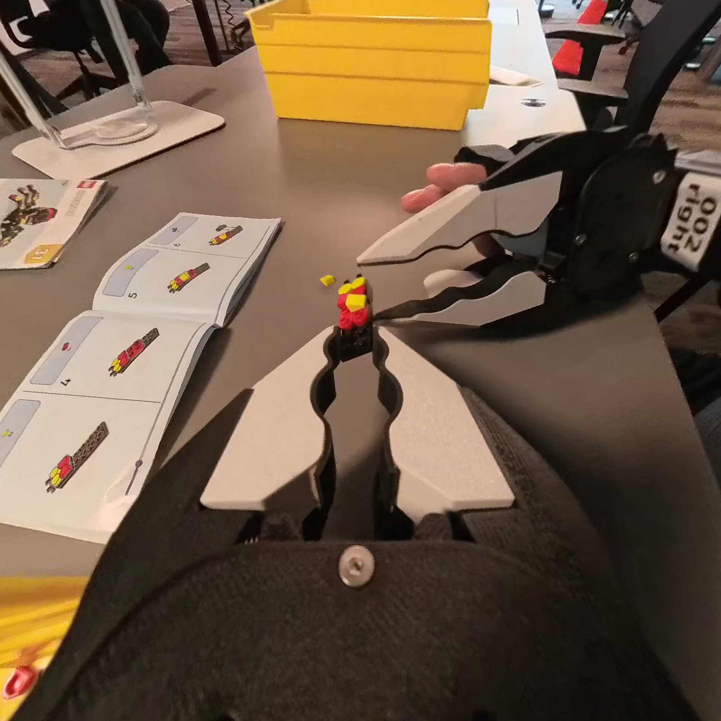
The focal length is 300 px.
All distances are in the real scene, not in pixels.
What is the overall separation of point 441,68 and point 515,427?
0.423 m

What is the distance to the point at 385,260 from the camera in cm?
15.2

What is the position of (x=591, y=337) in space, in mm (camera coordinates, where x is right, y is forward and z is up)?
(161, 211, 16)

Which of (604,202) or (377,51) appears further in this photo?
(377,51)

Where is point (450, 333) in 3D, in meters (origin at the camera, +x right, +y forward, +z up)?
(0.064, 0.213, 0.019)

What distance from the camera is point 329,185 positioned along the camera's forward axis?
1.091ft

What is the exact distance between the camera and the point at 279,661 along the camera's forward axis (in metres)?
0.041

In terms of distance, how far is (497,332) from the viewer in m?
0.214

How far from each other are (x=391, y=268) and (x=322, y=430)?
0.201 metres

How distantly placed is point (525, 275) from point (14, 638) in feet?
0.861

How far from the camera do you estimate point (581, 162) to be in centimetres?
14.1

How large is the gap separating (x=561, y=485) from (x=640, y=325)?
22.2 centimetres

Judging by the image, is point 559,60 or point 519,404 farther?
point 559,60

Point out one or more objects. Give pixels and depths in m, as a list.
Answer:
- small lego assembly [354, 312]: 0.145 m
- open instruction booklet [128, 343]: 0.196 m
- grey table [273, 163]: 0.361 m

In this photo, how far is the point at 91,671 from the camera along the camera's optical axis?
41 millimetres

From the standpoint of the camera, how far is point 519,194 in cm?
14.4

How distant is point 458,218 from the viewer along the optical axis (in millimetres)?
144
